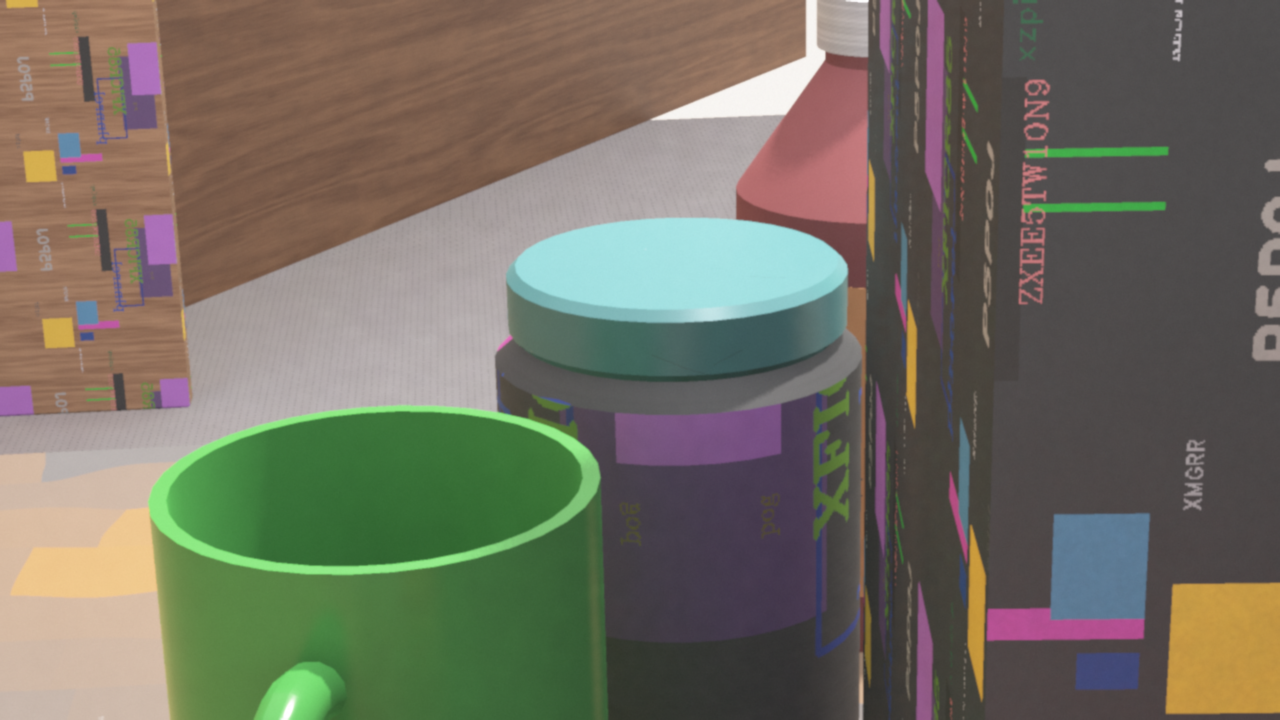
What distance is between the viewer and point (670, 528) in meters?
0.46

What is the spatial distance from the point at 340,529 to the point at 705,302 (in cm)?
8.3

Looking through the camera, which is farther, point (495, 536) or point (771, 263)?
point (771, 263)

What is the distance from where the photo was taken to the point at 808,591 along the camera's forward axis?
1.556 feet

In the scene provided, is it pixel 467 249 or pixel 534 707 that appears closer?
pixel 534 707

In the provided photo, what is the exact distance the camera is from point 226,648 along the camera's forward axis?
37.3cm

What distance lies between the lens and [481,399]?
3.30 meters

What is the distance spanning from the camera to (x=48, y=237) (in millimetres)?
3201

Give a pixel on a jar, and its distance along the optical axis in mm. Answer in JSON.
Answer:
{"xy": [706, 455], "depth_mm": 455}

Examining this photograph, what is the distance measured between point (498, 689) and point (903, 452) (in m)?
0.08

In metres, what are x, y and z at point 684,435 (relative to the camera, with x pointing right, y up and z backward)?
(0.009, -0.015, -0.453)

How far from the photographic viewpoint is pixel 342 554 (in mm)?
439

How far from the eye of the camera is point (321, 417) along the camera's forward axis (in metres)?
0.43

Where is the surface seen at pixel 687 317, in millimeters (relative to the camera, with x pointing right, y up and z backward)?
(9, 8, -449)

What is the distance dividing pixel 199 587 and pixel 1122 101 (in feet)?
0.63

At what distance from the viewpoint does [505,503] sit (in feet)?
1.41

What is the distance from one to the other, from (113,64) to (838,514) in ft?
9.16
